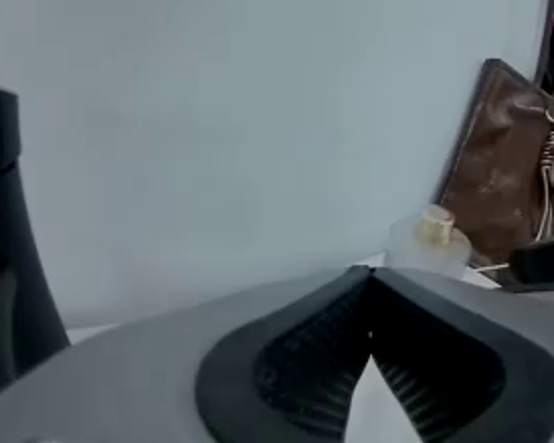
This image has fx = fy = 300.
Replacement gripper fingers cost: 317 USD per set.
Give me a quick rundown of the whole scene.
The gripper's grey body and black ribbed fingers fill the bottom of the frame, in front of a plain pale wall. On the right there's a translucent bottle with a gold-toned cap, and behind it a dark brown leather-looking item with a light cord. A dark object stands at the left edge.

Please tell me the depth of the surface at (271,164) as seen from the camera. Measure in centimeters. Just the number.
23.7

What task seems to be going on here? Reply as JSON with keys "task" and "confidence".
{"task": "unclear, no object is visibly held in the gripper", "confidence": "low"}

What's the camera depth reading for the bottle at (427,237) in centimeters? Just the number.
21.0

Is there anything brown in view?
Yes, there's a dark brown, leather-looking item on the right.

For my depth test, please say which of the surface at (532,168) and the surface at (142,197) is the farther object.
surface at (532,168)

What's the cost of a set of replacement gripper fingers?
A set costs 317 USD.

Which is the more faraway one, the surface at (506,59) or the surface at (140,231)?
surface at (506,59)

